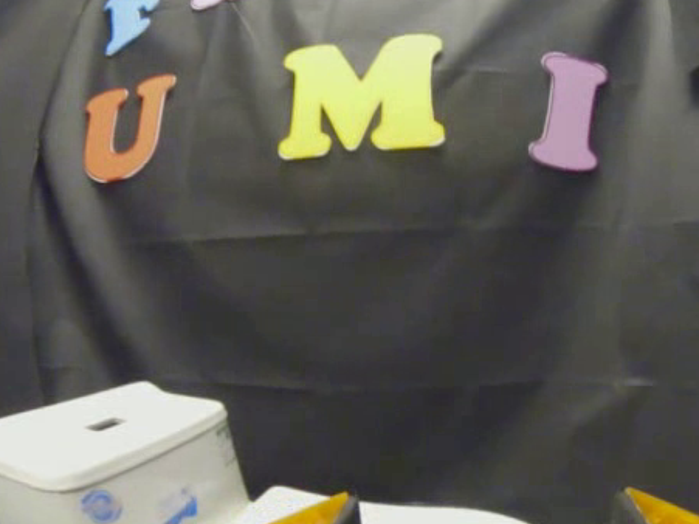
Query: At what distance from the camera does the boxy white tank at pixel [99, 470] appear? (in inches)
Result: 17.2
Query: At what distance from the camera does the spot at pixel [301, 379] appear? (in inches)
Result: 46.0
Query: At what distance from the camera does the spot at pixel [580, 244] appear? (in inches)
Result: 38.8
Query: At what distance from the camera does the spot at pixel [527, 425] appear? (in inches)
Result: 40.4
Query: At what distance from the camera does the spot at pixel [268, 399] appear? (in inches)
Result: 47.1
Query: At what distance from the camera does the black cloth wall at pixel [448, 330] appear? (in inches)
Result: 42.2
